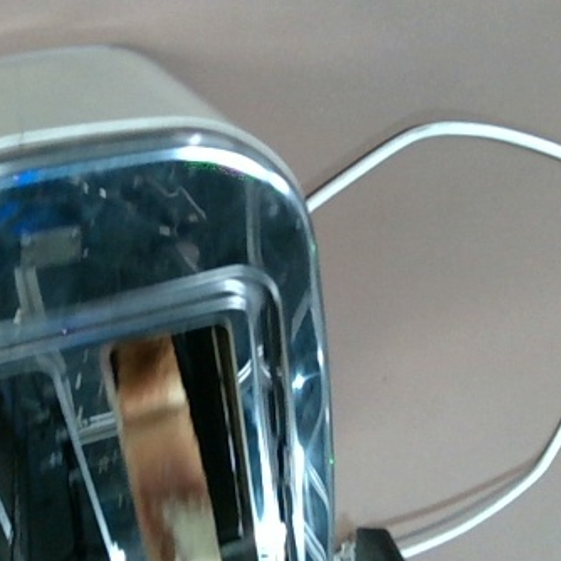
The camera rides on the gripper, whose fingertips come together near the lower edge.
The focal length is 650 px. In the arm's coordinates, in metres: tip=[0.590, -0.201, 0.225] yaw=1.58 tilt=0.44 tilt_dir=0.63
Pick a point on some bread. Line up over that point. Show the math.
Bread: at (167, 506)
Spot straight below the gripper: (148, 470)
Offset right in the image: about 0.005 m
Offset up in the image: about -0.014 m
Image right, in the arm's axes = (cos(yaw), sin(yaw)) = (cos(1.58), sin(1.58)) = (-0.009, 1.000)
Image up, in the arm's axes = (-sin(yaw), cos(yaw)) = (-1.000, -0.009)
Move = offset right * image right + offset up * image up = 0.005 * (-0.009, 1.000) + (-0.014) * (-1.000, -0.009) = (0.014, 0.005) m
Goal = tip + move = (0.590, -0.201) + (0.014, 0.005) = (0.604, -0.196) m
Distance to move = sqrt(0.014^2 + 0.005^2) = 0.015 m
Already lined up (within 0.02 m)? 0.015 < 0.02, so yes
